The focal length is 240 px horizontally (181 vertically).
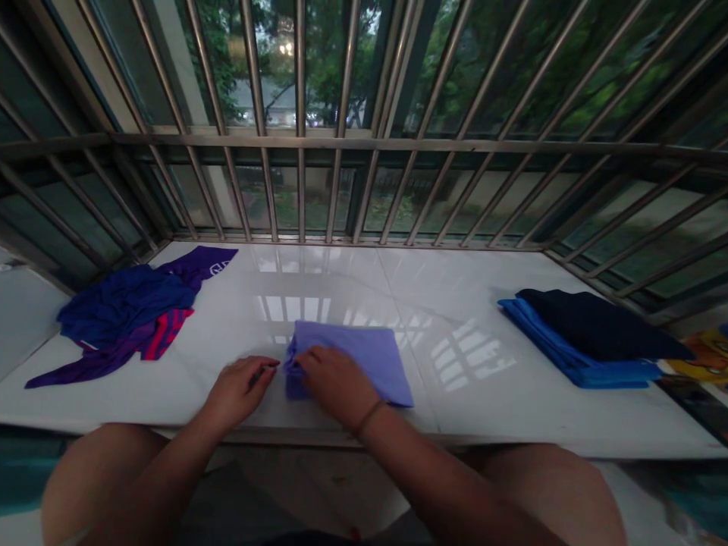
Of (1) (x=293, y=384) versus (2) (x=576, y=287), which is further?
(2) (x=576, y=287)

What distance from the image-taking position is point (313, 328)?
0.49 meters

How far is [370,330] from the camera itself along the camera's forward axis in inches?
21.34

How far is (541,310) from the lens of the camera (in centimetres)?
65.8

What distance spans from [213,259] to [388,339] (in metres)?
0.62

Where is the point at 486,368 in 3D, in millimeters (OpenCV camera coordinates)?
(691, 736, 1610)

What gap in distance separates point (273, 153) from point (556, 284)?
3.293ft

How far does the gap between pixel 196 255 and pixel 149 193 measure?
1.013 ft

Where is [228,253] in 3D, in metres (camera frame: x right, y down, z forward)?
(-0.473, -0.089, 0.745)

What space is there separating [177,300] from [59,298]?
24.8 cm

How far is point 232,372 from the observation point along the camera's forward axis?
38.9cm

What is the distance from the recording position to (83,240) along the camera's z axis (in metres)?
0.44

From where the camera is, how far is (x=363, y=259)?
0.99 meters

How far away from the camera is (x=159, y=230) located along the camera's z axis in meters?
0.70

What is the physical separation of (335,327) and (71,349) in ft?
1.87

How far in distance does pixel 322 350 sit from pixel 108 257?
701mm

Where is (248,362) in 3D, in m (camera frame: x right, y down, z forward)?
(-0.212, 0.220, 0.408)

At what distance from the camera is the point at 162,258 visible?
66.5 centimetres

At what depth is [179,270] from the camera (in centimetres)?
61.7

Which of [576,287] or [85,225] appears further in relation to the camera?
[576,287]
